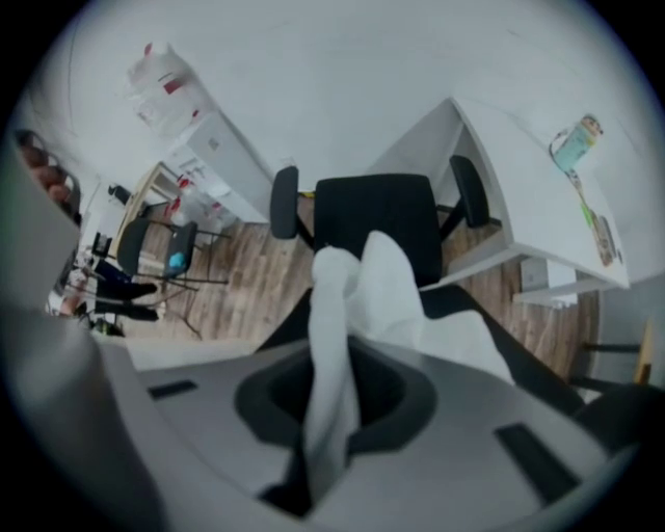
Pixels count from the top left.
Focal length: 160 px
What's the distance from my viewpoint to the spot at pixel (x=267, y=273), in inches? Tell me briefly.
Looks like 44.3 in.
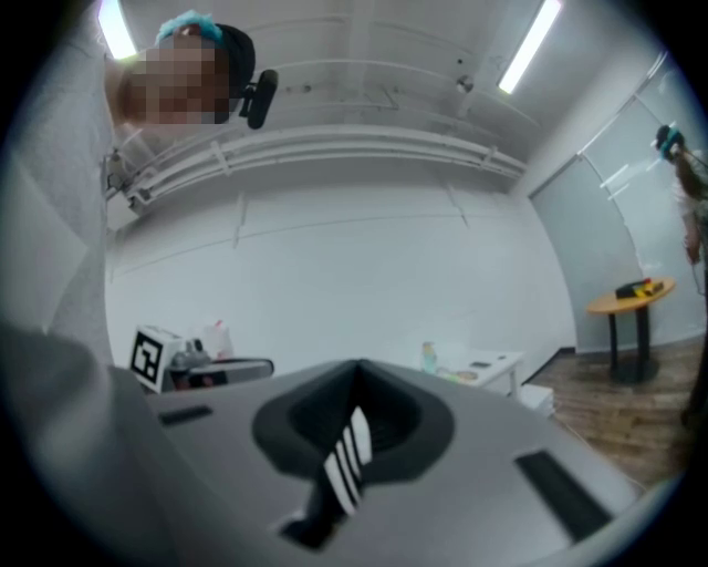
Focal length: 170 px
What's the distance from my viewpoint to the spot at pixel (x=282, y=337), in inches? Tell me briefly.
Looks like 47.1 in.
